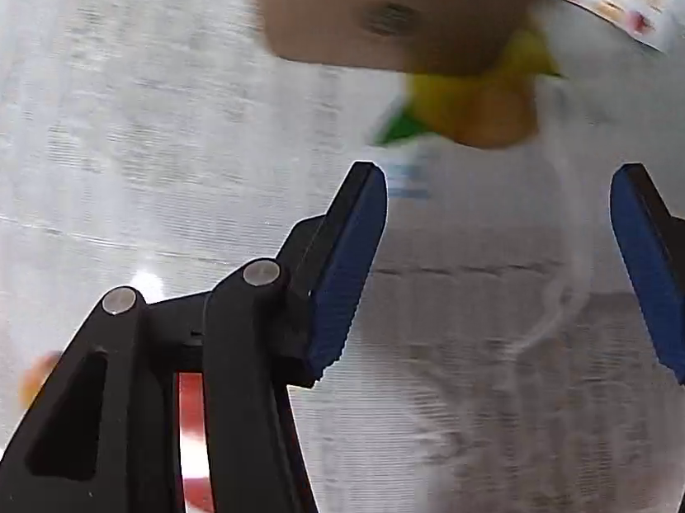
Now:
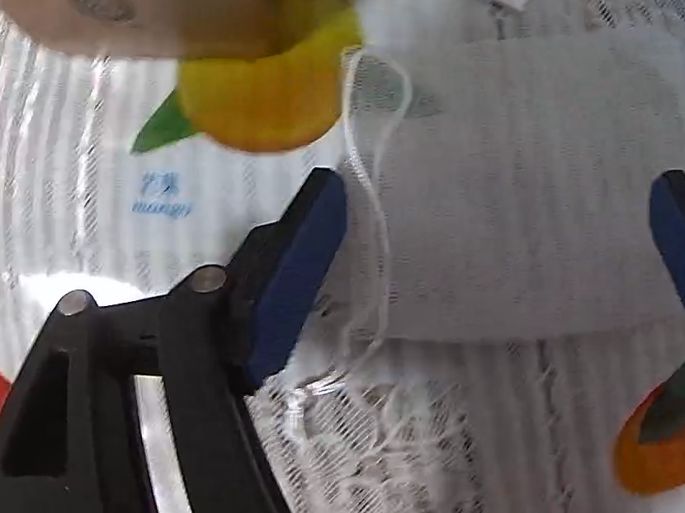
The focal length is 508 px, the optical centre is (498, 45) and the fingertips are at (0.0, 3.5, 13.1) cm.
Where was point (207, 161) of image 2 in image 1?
[443, 155]
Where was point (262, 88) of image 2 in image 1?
[480, 99]
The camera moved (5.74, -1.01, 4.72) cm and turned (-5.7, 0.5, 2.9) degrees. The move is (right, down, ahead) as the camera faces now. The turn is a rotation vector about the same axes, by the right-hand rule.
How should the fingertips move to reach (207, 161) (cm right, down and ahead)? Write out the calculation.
In image 1: (443, 155)
Lens distortion: too large to triangulate
Depth by eye ≈ 11.4 cm
Right of the camera ≈ -7.6 cm
Down from the camera ≈ 3.0 cm
From the fingertips = (right, down, depth) − fingertips = (-7.6, 3.0, 11.4) − (0.0, 3.5, 13.1) = (-7.6, -0.5, -1.7) cm
Would closing now pinch that exact spot? no
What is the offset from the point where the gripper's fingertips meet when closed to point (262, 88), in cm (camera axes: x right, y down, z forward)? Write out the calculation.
In image 1: (480, 99)
Lens distortion: too large to triangulate
Depth by eye ≈ 12.7 cm
Right of the camera ≈ -6.4 cm
Down from the camera ≈ 1.2 cm
From the fingertips = (right, down, depth) − fingertips = (-6.4, 1.2, 12.7) − (0.0, 3.5, 13.1) = (-6.4, -2.3, -0.4) cm
Would closing now pinch that exact spot? no
